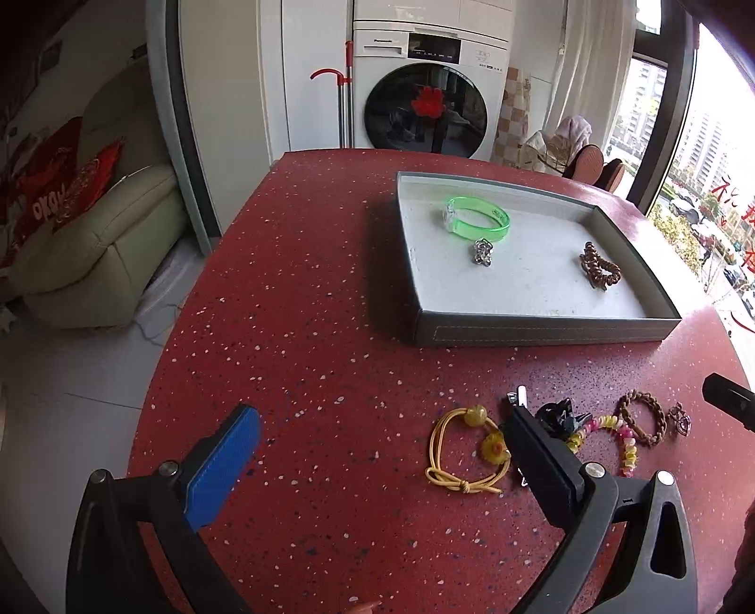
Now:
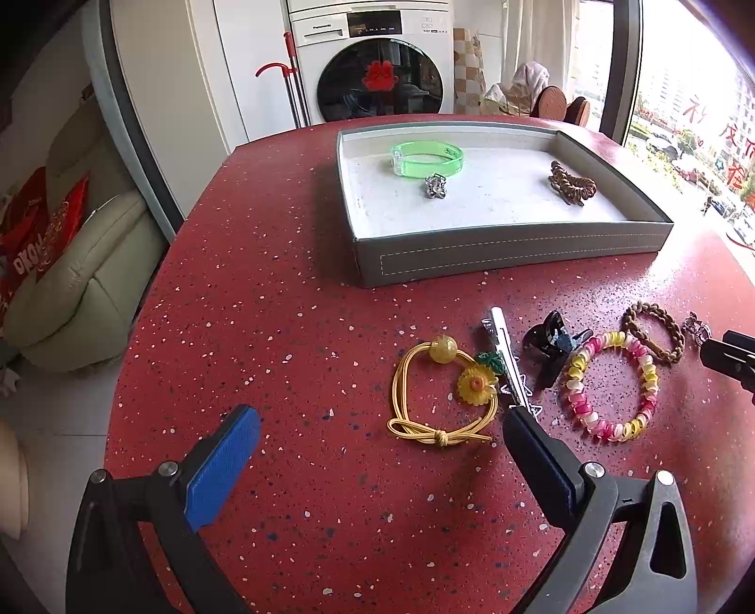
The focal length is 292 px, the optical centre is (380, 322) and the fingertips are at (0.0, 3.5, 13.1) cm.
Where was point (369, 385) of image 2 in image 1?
[411, 436]
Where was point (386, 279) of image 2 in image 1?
[434, 343]
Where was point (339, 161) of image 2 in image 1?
[399, 208]
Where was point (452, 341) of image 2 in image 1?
[484, 410]
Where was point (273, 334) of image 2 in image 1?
[326, 374]
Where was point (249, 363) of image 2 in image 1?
[301, 397]
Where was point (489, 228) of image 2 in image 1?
[530, 319]
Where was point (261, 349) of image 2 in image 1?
[313, 386]
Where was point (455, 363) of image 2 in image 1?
[482, 427]
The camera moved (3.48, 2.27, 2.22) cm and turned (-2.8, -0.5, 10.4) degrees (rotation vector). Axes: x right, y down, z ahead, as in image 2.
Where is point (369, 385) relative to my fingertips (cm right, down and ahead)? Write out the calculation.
In image 1: (411, 436)
Lens distortion: small
Without the rotation = (411, 436) rotated by (2.8, 0.5, -10.4) degrees = (432, 413)
Parallax in x = 432 - 369 = 63 px
Pixels from centre = 432 - 380 = 52 px
Depth = (focal length * move right - pixels from centre * move ahead) / parallax = (292 * 3.48 - 52 * 2.22) / 63 = (1016.16 - 115.44) / 63 = 900.72 / 63 = 14.3 cm
Right of the camera = (x - centre x) * depth / focal length = (369 - 380) * 14.3 / 292 = -0.5 cm
Down from the camera = (y - centre y) * depth / focal length = (385 - 322) * 14.3 / 292 = 3.1 cm
From the fingertips = (right, down, depth) - fingertips = (-0.5, 3.1, 14.3) - (0.0, 3.5, 13.1) = (-0.5, -0.4, 1.2) cm
If I closed now, would that point be between the fingertips? maybe
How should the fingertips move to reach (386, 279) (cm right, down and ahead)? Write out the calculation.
In image 1: (434, 343)
Lens distortion: small
Without the rotation = (434, 343) rotated by (2.8, 0.5, -10.4) degrees = (438, 318)
Parallax in x = 438 - 386 = 52 px
Pixels from centre = 438 - 380 = 58 px
Depth = (focal length * move right - pixels from centre * move ahead) / parallax = (292 * 3.48 - 58 * 2.22) / 52 = (1016.16 - 128.76) / 52 = 887.4 / 52 = 17.1 cm
Right of the camera = (x - centre x) * depth / focal length = (386 - 380) * 17.1 / 292 = 0.4 cm
Down from the camera = (y - centre y) * depth / focal length = (279 - 322) * 17.1 / 292 = -2.5 cm
From the fingertips = (right, down, depth) - fingertips = (0.4, -2.5, 17.1) - (0.0, 3.5, 13.1) = (0.4, -6.0, 4.0) cm
If I closed now, would that point be between the fingertips? no
